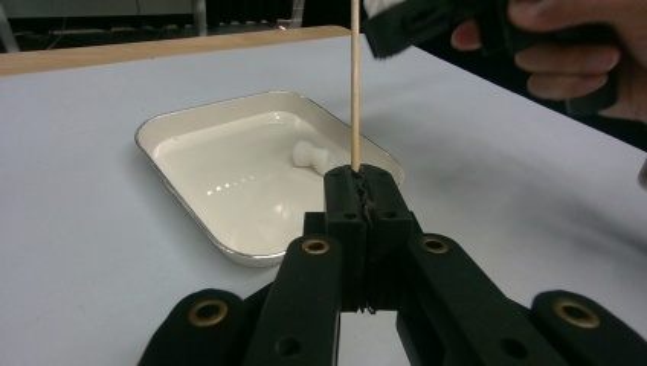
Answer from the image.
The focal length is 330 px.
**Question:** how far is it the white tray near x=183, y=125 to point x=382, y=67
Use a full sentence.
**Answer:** Taking depth into account, the white tray near x=183, y=125 and point x=382, y=67 are 0.298 meters apart.

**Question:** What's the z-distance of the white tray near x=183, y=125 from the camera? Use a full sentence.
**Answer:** The distance from the camera to the white tray near x=183, y=125 is 0.252 meters.

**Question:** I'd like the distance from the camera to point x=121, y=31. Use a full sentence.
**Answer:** The distance between the lens and point x=121, y=31 is 1.732 meters.

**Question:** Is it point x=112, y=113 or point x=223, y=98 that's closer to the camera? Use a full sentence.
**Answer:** Point x=112, y=113 and point x=223, y=98 differ in depth, and the closer of them is point x=112, y=113.

